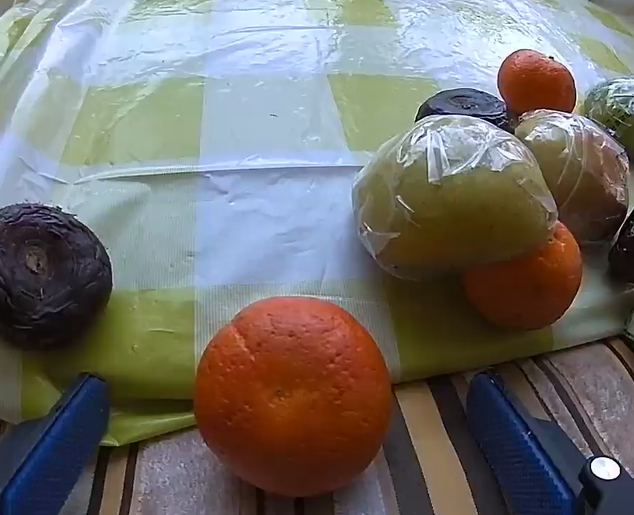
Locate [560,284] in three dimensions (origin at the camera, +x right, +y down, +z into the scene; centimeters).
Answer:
(6.8, 0.7, 10.7)

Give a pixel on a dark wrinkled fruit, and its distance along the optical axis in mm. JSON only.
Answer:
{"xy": [40, 286], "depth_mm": 94}

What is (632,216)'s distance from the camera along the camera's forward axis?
5.26 inches

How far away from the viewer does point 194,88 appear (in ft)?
0.58

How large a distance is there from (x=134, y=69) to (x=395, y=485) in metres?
0.20

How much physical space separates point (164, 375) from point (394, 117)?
13.8 centimetres

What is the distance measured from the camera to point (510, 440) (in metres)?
0.09

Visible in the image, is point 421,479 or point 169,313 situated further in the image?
point 169,313

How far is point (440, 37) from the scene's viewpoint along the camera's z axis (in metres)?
0.23

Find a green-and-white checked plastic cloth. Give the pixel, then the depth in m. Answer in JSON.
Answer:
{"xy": [216, 72], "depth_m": 0.186}

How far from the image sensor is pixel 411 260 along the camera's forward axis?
11.1 centimetres

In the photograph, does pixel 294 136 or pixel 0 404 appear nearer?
pixel 0 404

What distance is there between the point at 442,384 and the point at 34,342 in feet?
0.37

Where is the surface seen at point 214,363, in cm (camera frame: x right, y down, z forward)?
(-2.1, 2.2, 8.6)

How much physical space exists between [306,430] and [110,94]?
0.549 ft

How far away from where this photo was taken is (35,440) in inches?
2.75

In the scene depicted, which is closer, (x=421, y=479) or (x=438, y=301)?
(x=421, y=479)

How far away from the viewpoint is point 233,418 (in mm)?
80

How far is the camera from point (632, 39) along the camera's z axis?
0.34 meters

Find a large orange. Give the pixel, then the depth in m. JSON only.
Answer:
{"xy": [293, 395], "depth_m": 0.081}
